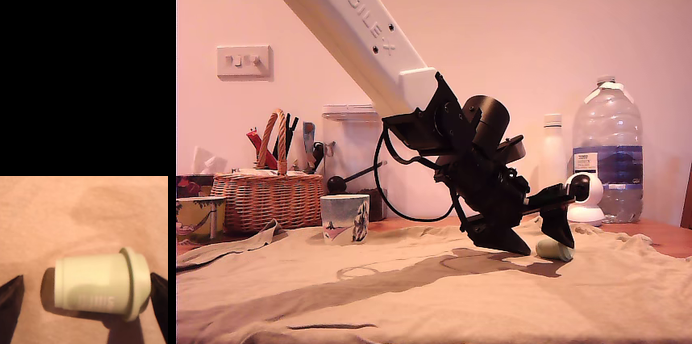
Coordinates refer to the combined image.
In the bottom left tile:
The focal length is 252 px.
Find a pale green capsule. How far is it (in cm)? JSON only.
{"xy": [100, 283], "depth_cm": 11.7}
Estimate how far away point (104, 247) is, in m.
0.152
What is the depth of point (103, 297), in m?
0.117
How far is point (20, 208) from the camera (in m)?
0.151
